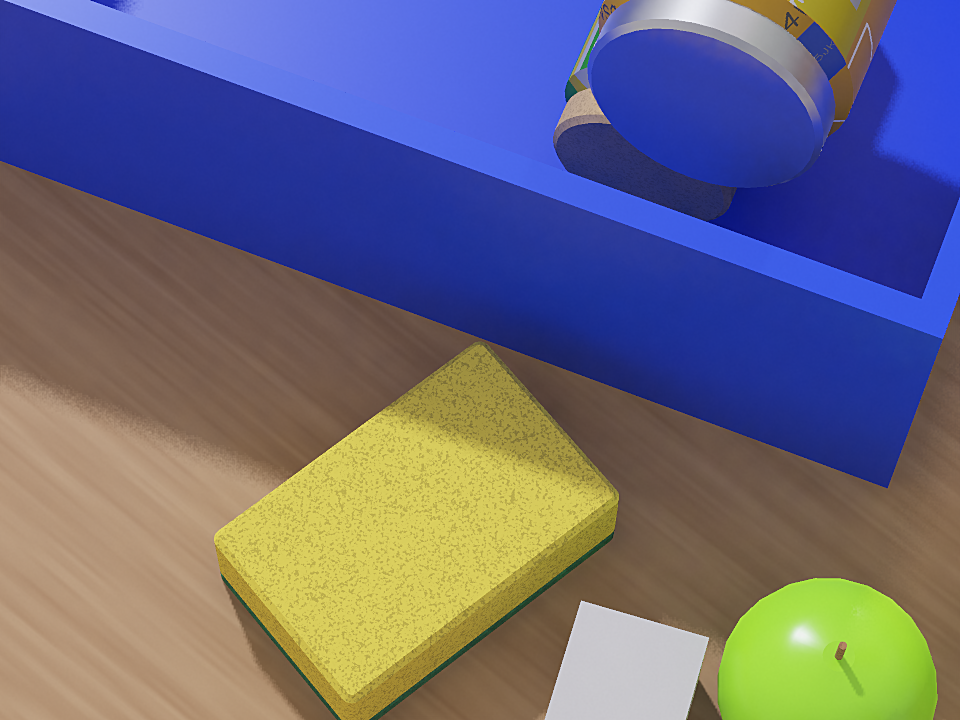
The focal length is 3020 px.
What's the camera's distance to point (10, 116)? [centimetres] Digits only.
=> 100.2
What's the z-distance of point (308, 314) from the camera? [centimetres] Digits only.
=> 101.6
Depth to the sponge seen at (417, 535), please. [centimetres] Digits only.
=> 94.6
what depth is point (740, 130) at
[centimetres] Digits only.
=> 91.1
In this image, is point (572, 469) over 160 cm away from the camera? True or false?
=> False
